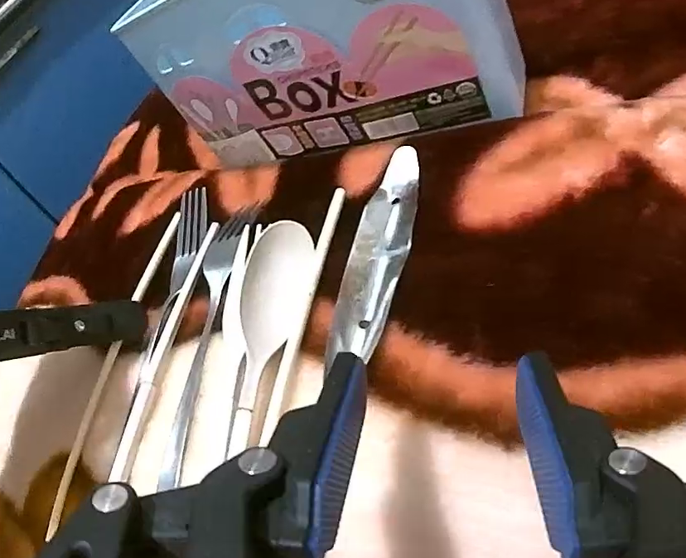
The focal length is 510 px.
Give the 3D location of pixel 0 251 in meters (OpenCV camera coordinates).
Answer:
(-0.553, -0.029, 0.677)

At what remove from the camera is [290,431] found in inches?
3.72

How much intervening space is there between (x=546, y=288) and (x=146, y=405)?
6.83 inches

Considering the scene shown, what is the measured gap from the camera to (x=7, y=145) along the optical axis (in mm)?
620

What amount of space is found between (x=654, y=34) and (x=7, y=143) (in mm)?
789

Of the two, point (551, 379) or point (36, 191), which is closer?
point (551, 379)

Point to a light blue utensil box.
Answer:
(338, 34)

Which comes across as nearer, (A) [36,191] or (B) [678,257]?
(B) [678,257]

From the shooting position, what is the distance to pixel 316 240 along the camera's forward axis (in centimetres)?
22.0

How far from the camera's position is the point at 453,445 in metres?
0.14

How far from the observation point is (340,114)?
0.23 meters

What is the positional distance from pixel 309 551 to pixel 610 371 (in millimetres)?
99

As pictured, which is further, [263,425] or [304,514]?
[263,425]

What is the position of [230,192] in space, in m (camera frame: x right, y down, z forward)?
(-0.064, -0.047, 0.278)

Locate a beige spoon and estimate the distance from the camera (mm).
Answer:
[272, 276], 205 mm

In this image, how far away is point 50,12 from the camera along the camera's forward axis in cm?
56.8

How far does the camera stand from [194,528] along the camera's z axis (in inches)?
2.70

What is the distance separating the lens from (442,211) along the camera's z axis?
19.3 centimetres

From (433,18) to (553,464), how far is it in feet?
0.56
